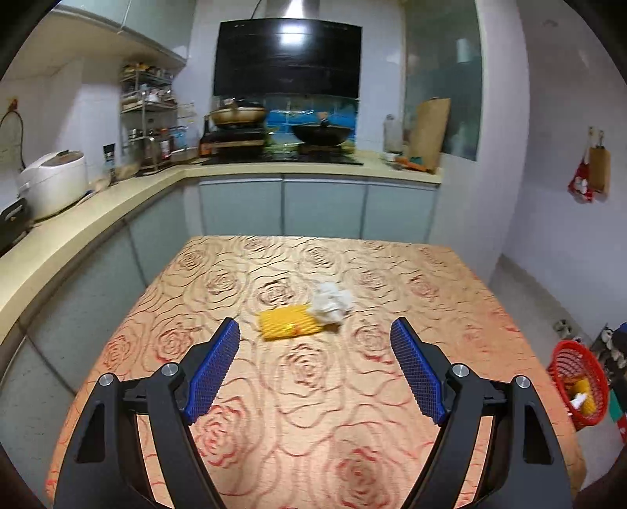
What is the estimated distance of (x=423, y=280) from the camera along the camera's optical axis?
42.3 cm

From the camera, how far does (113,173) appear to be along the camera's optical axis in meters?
0.70

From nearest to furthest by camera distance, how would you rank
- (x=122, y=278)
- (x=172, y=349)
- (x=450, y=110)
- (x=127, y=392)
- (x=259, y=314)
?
(x=127, y=392), (x=172, y=349), (x=259, y=314), (x=122, y=278), (x=450, y=110)

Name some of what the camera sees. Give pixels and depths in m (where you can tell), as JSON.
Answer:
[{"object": "white crumpled tissue", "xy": [330, 304], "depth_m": 0.299}, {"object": "table", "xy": [392, 450], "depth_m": 0.167}, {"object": "yellow foam net", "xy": [287, 323]}, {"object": "red basket", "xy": [580, 382]}]

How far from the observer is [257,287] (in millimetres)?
385

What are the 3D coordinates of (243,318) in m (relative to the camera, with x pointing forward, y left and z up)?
(0.322, 0.097, -0.081)

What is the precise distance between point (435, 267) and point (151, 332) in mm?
532

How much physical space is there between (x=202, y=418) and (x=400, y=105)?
1.76 meters

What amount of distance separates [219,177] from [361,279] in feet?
2.57

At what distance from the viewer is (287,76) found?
106.9cm

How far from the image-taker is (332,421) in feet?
0.66

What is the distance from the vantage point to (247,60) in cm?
97.1

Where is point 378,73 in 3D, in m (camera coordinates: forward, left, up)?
(1.169, -0.419, 1.199)

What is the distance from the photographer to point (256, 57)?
970mm

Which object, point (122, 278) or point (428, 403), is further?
point (122, 278)

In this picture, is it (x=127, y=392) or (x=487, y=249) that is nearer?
(x=127, y=392)

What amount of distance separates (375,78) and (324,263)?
1.42 meters

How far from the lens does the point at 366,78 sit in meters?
1.18
